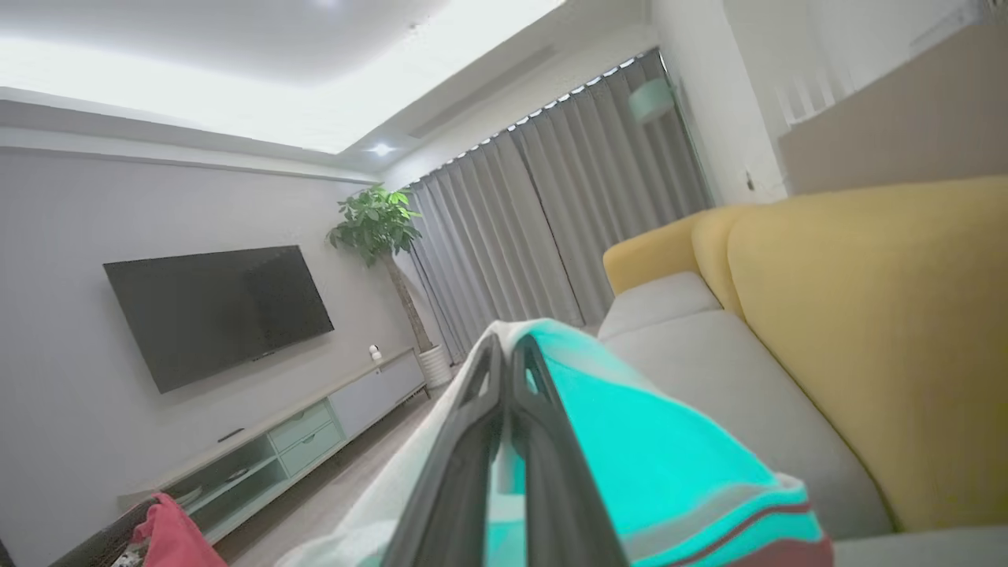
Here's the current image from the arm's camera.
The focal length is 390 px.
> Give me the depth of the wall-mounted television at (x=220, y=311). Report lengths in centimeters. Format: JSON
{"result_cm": 229.0}
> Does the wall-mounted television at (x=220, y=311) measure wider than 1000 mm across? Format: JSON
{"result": false}
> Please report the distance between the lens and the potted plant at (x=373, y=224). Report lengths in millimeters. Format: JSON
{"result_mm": 3479}
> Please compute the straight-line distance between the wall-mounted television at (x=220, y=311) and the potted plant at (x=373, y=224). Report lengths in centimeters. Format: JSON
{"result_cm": 152.1}
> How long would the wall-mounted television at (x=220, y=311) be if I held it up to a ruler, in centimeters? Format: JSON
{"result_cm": 117.6}
